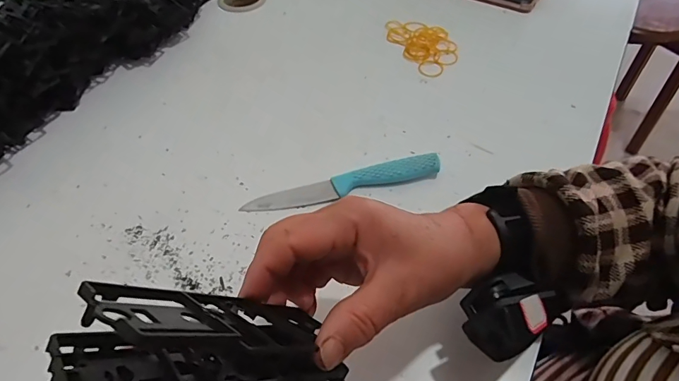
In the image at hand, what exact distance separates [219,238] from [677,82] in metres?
1.395

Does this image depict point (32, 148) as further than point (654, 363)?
Yes

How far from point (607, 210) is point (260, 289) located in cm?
22.8

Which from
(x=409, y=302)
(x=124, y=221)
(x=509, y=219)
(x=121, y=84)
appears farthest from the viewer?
(x=121, y=84)

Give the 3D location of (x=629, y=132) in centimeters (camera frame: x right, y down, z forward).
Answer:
(109.0, -21.9, 158.5)

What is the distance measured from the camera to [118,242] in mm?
369

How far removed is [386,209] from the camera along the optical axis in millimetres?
225

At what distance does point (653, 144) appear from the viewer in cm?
154.2

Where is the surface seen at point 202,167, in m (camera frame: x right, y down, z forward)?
(-0.134, -0.022, 0.417)

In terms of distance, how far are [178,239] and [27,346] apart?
0.127 meters

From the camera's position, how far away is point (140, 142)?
17.38 inches

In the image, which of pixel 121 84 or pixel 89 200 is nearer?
pixel 89 200

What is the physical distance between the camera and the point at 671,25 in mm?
1136

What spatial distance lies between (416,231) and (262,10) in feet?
1.595

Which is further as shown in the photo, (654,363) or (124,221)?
(124,221)

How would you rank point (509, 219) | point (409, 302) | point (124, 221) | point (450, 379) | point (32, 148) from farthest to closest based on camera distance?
point (32, 148), point (124, 221), point (450, 379), point (509, 219), point (409, 302)

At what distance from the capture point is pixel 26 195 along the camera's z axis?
40.2 centimetres

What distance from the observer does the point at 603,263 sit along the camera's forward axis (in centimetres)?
27.3

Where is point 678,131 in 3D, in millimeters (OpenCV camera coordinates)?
(1231, -214, 1527)

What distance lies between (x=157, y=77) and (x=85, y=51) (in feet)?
0.251

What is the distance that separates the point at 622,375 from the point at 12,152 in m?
0.556

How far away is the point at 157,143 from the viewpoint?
0.439 m

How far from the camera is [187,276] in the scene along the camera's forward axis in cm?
34.5
